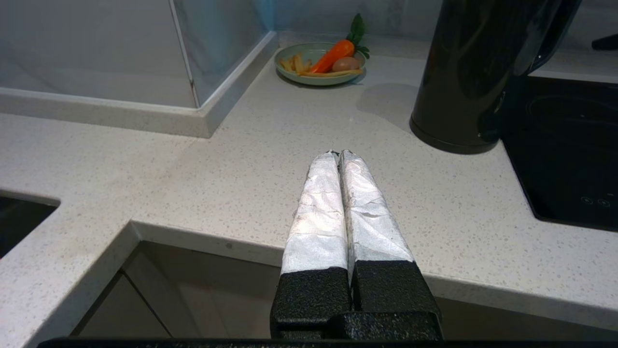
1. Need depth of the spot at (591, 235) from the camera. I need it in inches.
13.9
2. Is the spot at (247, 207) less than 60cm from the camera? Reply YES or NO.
YES
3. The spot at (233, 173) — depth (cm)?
43.0
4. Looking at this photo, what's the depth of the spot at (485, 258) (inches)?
13.0
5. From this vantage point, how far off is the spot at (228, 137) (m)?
0.492
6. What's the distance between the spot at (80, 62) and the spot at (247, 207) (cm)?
34.0
